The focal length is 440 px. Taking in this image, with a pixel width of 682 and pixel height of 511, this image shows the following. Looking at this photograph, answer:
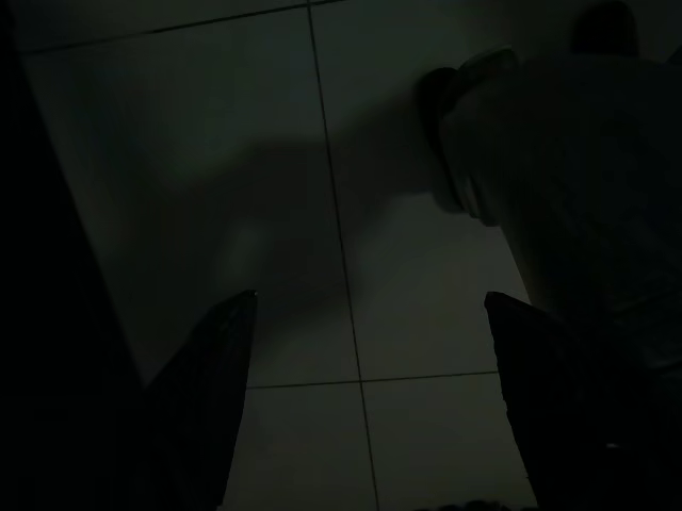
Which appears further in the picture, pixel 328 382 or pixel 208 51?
pixel 328 382

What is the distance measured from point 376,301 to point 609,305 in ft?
1.81

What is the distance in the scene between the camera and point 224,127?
0.55m

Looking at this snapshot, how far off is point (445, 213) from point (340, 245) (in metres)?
0.15

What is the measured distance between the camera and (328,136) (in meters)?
0.55

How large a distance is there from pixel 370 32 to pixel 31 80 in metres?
0.42

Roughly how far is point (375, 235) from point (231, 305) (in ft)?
1.68

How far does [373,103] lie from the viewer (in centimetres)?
53.4

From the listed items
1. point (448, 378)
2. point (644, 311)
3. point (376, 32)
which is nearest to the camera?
point (644, 311)

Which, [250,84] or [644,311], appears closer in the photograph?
[644,311]

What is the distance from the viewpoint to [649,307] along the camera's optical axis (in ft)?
0.31

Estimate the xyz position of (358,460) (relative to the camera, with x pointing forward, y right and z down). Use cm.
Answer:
(76.7, 2.2, 36.6)

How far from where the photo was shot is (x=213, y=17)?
0.51 metres

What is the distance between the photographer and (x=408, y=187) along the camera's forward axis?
573 mm

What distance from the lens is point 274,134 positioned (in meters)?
0.56

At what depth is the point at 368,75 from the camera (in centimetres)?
52.2

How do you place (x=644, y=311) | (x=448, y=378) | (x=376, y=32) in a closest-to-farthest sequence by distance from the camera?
(x=644, y=311) < (x=376, y=32) < (x=448, y=378)

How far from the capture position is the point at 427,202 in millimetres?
580

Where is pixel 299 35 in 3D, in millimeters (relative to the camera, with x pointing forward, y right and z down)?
(508, -54, -257)

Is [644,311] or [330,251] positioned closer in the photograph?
[644,311]

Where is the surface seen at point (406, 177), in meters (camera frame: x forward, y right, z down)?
(0.568, 0.079, -0.101)

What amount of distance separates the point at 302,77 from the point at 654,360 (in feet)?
1.69

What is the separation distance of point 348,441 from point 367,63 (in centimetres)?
60.2
